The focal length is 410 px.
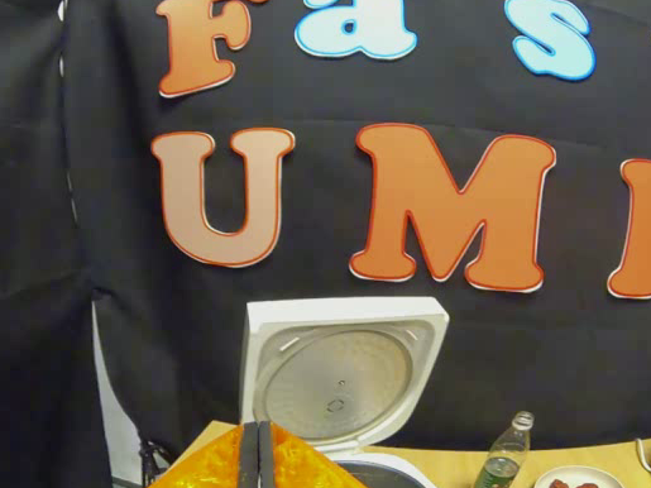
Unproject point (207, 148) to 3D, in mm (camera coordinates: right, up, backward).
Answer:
(-235, 227, -785)

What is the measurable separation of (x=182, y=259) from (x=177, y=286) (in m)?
0.086

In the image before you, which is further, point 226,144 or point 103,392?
point 103,392

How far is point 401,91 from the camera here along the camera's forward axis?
68.7cm

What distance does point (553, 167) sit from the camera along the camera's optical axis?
64.5cm

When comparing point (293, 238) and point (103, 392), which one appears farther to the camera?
point (103, 392)

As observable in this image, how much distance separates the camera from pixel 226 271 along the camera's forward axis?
2.711ft

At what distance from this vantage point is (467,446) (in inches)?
28.80

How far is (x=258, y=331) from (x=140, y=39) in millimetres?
854

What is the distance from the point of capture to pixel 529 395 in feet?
2.287

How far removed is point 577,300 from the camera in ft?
2.153

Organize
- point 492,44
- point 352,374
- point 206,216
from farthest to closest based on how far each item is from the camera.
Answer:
point 206,216
point 492,44
point 352,374

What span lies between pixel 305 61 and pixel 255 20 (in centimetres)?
16.5

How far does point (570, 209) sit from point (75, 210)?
1.075m

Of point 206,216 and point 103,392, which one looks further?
point 103,392

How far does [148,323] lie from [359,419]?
67.7 centimetres

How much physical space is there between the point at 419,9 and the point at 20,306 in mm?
1026

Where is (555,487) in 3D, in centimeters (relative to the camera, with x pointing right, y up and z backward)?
(45.0, -47.8, -52.1)

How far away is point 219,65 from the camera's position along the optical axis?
757 millimetres

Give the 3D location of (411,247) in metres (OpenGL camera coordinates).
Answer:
(0.155, -0.005, -0.713)

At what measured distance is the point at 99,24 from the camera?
809mm

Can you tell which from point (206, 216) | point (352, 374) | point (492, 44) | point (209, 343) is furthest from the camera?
point (209, 343)

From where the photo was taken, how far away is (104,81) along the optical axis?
32.28 inches
